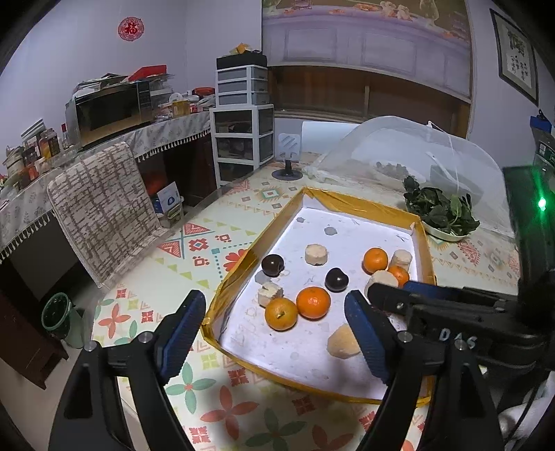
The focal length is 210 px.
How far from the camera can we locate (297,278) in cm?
27.1

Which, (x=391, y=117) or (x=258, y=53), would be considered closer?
(x=391, y=117)

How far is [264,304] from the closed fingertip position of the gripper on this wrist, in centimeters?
10.3

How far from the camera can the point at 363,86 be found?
1184mm

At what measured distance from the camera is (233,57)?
1.087m

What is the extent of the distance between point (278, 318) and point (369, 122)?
1.844 feet

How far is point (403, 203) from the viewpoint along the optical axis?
17.73 inches

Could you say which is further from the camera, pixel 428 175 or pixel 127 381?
pixel 428 175

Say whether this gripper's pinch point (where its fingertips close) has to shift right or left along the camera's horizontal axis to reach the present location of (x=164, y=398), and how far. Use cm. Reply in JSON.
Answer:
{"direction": "left", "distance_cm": 3.4}

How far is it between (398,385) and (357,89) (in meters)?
1.720

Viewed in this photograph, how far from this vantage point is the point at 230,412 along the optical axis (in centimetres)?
14.0

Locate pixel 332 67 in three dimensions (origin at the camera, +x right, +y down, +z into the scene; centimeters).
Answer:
(40.4, -119.2, 112.8)

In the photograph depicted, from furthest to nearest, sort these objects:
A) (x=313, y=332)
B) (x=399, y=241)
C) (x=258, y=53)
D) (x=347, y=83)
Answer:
(x=347, y=83) > (x=258, y=53) > (x=399, y=241) > (x=313, y=332)

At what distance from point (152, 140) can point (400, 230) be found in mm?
1295

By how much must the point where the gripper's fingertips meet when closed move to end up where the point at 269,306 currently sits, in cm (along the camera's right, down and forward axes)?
(-0.6, 3.6, 7.4)

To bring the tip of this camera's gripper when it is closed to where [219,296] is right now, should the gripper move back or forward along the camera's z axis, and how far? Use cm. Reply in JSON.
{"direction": "forward", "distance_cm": 7.0}

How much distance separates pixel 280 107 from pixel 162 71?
40.10 inches

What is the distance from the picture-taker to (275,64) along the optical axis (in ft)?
3.988

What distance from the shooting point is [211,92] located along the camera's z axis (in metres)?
1.464

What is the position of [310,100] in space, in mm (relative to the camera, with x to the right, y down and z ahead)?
(277, -1076, 1447)

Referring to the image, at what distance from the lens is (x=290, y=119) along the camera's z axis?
1.466 meters

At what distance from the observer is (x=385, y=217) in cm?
35.8

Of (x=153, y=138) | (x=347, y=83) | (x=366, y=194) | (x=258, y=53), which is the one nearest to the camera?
(x=366, y=194)

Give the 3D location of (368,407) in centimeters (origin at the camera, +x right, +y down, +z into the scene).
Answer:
(8.7, 16.2, 13.6)

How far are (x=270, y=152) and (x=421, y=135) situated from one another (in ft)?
4.136

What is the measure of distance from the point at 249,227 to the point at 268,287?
164mm

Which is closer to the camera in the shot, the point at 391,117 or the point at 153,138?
the point at 391,117
